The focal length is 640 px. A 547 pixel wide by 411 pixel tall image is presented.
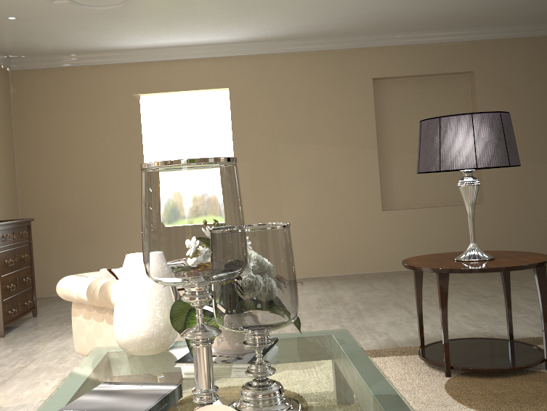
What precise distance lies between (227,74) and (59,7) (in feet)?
6.63

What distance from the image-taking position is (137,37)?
19.0 feet

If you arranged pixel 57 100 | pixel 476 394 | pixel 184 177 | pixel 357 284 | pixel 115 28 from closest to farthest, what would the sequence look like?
pixel 184 177, pixel 476 394, pixel 115 28, pixel 357 284, pixel 57 100

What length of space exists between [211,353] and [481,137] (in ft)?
6.12

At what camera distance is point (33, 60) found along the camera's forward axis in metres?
6.23

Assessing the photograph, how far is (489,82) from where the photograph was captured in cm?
654

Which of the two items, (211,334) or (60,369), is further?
(60,369)

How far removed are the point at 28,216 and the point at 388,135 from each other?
371 centimetres

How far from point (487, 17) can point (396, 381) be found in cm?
429

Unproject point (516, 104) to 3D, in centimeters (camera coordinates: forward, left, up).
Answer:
(656, -243, 102)

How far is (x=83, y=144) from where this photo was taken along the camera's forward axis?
6.30 m

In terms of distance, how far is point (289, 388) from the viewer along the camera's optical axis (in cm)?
616

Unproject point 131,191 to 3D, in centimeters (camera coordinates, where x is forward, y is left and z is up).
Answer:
(634, 141, 14)

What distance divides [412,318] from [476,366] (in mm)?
1338

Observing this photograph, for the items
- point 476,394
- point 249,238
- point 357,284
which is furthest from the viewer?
point 357,284

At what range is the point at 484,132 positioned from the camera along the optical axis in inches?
115

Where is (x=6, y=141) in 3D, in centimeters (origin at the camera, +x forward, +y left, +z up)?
(606, 256, 61)

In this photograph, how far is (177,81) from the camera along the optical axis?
6.35 meters

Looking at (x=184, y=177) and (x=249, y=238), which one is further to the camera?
(x=249, y=238)

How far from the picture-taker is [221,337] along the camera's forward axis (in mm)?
2200

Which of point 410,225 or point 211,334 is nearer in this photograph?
point 211,334

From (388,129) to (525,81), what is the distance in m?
1.44

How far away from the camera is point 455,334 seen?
3.79m
